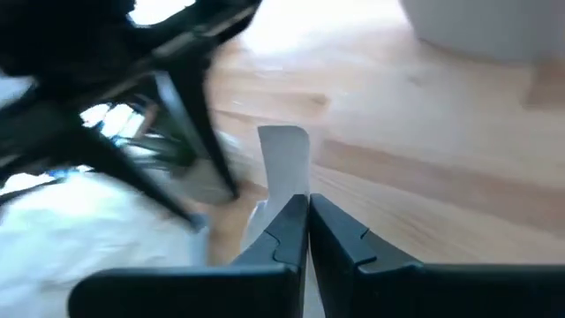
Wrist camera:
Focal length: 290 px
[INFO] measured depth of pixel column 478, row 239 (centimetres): 19.0
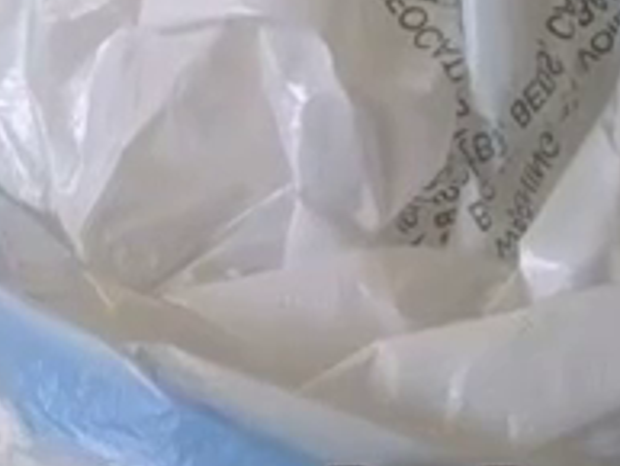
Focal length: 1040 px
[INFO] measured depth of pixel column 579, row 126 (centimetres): 15.9
